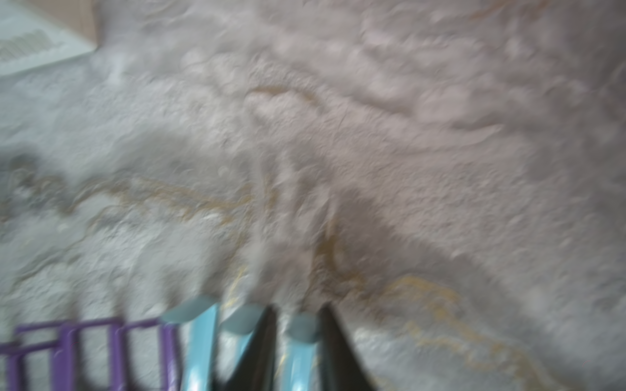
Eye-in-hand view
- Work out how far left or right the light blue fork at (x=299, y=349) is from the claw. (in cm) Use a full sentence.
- The off-center distance of the light blue fork at (x=299, y=349) from the gripper centerline is 0.1 centimeters left.
